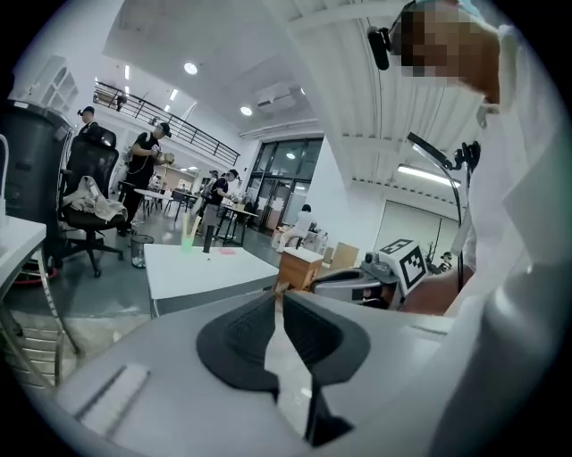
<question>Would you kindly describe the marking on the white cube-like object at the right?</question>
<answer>A black-and-white square marker pattern</answer>
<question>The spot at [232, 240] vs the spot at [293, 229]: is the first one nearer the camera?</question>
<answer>Yes</answer>
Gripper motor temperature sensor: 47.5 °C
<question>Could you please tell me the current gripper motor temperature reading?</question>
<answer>The gripper motor temperature reading is 47.5 °C.</answer>
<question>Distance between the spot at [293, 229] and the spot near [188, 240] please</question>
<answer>About 2.81 m</answer>
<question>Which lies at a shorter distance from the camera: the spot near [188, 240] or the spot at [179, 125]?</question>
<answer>The spot near [188, 240]</answer>
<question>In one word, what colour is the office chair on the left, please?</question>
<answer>Black</answer>
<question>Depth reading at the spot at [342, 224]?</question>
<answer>About 3.76 m</answer>
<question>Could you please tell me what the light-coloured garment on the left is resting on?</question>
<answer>On the office chair</answer>
